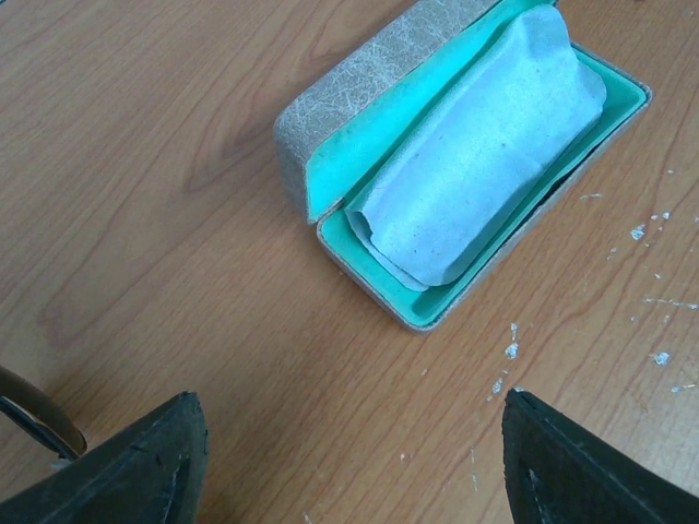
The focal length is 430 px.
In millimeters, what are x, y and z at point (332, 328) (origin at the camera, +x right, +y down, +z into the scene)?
(-6, 28, 185)

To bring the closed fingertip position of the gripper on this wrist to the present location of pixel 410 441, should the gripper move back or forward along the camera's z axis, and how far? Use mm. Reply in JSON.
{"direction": "forward", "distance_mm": 72}

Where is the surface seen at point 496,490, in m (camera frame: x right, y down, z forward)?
(0.056, 0.085, 0.159)

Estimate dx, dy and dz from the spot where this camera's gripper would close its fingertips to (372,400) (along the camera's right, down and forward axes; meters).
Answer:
(0.010, 0.021, 0.078)

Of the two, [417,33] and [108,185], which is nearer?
[417,33]

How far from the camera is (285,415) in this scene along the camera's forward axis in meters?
0.173

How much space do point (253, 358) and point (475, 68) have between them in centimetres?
16.1

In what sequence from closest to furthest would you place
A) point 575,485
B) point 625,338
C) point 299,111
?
point 575,485 < point 299,111 < point 625,338

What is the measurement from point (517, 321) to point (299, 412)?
0.098 metres

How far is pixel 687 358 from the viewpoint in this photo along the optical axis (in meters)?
0.171

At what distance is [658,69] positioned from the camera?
8.78 inches

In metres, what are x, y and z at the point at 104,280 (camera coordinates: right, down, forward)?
(-0.113, 0.008, 0.199)

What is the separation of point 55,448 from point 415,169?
0.165m

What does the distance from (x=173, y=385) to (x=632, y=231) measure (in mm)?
214

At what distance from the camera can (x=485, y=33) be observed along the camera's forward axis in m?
0.189

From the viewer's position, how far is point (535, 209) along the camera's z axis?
183mm

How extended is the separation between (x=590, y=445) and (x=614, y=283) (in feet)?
0.466

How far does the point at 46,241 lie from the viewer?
0.208 m

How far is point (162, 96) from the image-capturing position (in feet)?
0.772

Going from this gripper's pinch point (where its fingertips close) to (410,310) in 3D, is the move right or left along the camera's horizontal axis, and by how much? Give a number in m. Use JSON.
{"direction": "right", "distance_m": 0.025}

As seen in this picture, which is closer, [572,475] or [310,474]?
[572,475]

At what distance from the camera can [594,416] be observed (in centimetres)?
16.6

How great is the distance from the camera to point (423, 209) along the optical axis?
194mm

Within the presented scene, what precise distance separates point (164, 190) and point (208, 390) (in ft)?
0.336

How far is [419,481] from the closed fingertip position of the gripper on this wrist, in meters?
0.087

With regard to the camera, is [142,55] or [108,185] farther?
[142,55]

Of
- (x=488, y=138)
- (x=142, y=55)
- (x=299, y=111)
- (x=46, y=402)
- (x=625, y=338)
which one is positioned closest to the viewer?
(x=299, y=111)
